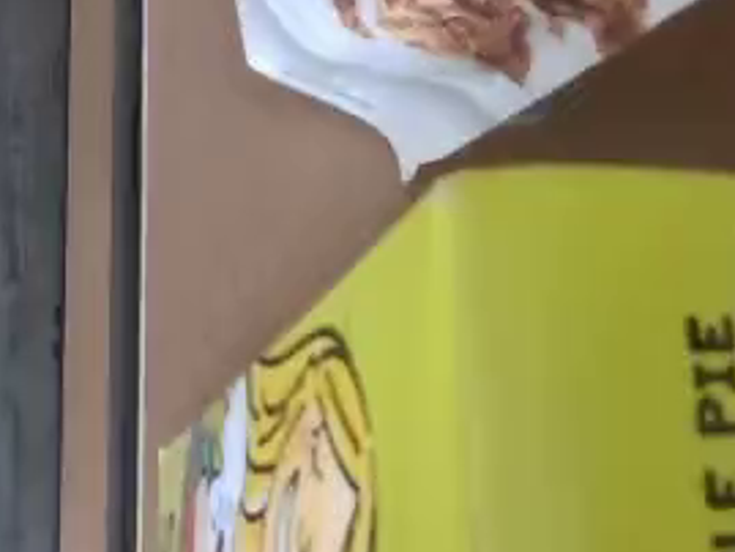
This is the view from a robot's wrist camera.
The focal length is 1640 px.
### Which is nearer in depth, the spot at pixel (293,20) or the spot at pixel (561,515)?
spot at pixel (561,515)

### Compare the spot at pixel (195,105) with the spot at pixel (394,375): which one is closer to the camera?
spot at pixel (394,375)

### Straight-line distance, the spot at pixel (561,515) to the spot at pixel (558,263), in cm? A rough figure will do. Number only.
2

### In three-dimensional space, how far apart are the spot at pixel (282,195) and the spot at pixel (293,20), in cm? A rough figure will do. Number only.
3

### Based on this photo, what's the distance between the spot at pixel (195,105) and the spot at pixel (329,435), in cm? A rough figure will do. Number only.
14

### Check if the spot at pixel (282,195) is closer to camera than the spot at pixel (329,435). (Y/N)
N.

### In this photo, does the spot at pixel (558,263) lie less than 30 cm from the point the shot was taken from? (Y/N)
Y.

